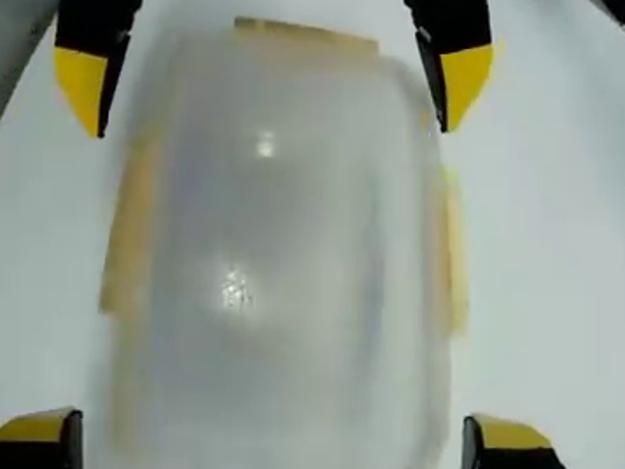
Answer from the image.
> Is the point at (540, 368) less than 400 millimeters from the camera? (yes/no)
Yes
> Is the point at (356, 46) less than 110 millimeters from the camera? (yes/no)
No
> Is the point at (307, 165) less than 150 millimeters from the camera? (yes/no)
No
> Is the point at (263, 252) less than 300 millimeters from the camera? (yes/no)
Yes
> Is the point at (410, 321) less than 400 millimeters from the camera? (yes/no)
Yes
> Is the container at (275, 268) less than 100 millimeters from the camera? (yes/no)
No
